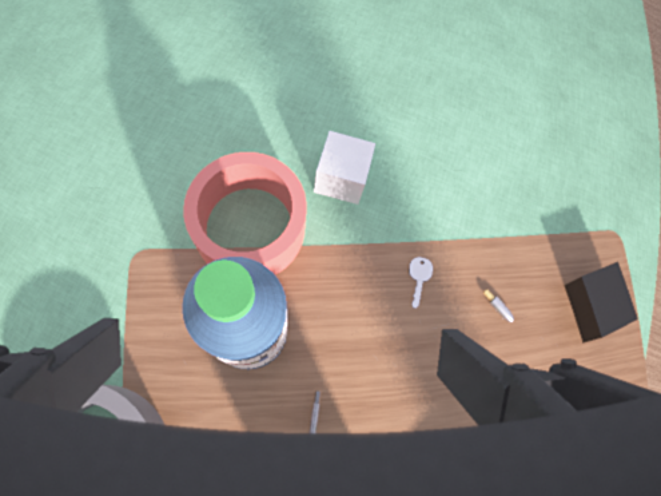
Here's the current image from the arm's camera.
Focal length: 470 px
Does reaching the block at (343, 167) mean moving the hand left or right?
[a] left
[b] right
b

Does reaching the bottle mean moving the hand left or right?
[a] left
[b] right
a

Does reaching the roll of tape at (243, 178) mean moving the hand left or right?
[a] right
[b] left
b

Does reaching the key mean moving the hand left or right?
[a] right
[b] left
a

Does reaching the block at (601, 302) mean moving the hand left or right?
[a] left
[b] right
b

